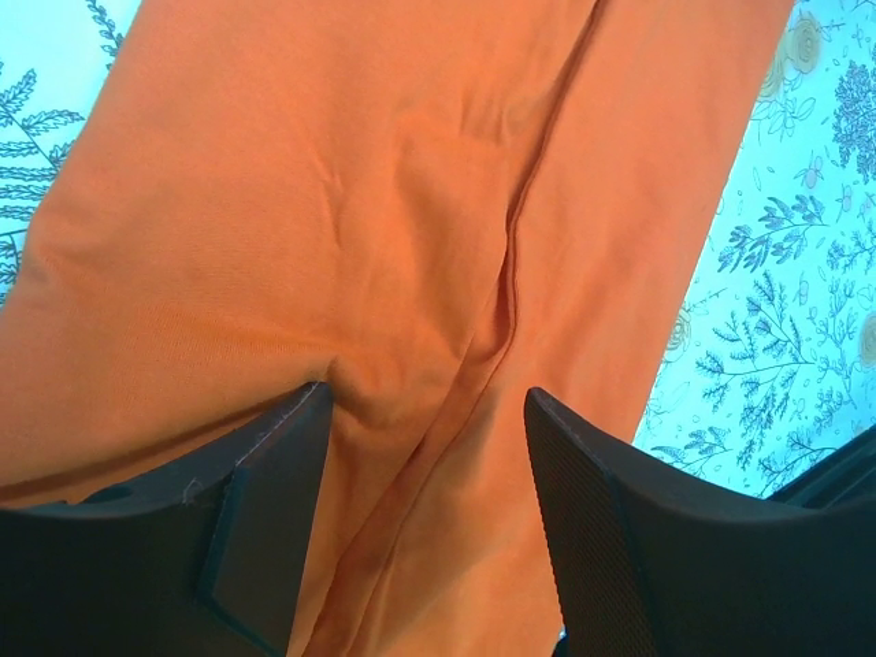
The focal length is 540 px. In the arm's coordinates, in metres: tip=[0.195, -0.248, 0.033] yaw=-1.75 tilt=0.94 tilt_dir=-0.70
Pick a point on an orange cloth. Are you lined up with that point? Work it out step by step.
Orange cloth: at (435, 208)
Spot straight below the gripper: (395, 389)
Error right in the picture ≈ 0.015 m
Error up in the picture ≈ 0.054 m
Picture right, in the arm's axes = (cos(yaw), sin(yaw)) = (cos(-1.75), sin(-1.75)) = (-0.178, -0.984)
Picture up, in the arm's axes = (-sin(yaw), cos(yaw)) = (0.984, -0.178)
Move = error right × picture right + error up × picture up = 0.015 × (-0.178, -0.984) + 0.054 × (0.984, -0.178) = (0.050, -0.024) m
Target = tip + move = (0.195, -0.248) + (0.050, -0.024) = (0.245, -0.272) m
Length of the move = √(0.050² + (-0.024)²) = 0.055 m
Lined up (within 0.02 m)? 0.055 ≥ 0.02, so no
